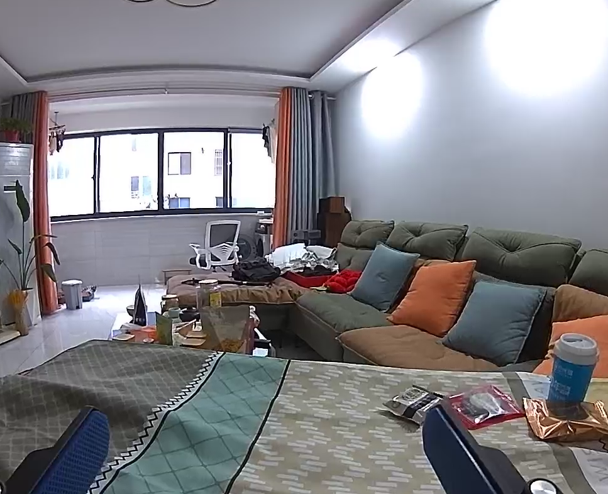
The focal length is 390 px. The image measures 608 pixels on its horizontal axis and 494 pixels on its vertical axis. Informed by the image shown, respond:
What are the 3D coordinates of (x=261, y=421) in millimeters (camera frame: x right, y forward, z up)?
(-37, 324, -158)

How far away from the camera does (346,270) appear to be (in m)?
2.881

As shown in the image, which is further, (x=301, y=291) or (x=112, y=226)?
(x=112, y=226)

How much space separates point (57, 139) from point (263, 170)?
273.2 cm

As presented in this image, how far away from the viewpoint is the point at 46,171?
10.245 feet

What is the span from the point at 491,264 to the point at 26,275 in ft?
11.435

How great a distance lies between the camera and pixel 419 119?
9.106 ft

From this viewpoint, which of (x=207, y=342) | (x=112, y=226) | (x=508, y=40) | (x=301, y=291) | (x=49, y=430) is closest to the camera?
(x=49, y=430)

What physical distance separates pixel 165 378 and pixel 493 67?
2.478 meters

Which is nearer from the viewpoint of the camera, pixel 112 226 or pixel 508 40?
pixel 508 40

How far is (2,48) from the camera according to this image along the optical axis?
206.3 centimetres

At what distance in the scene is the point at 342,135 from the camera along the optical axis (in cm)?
392.0

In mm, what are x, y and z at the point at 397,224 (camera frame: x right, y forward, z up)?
(681, 2763, 176)

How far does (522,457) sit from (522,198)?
1.955 m

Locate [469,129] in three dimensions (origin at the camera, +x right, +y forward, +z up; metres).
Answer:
(1.073, 2.270, 0.780)

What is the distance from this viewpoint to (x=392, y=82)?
122.14 inches

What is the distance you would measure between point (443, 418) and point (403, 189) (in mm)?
2997

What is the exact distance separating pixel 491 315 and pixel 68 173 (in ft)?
15.864

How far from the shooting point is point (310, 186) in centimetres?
397.1

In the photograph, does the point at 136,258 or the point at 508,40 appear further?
the point at 136,258

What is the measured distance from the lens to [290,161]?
3898mm

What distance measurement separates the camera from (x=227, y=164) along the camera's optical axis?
4.940 m

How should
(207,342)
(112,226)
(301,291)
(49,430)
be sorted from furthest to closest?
1. (112,226)
2. (301,291)
3. (207,342)
4. (49,430)
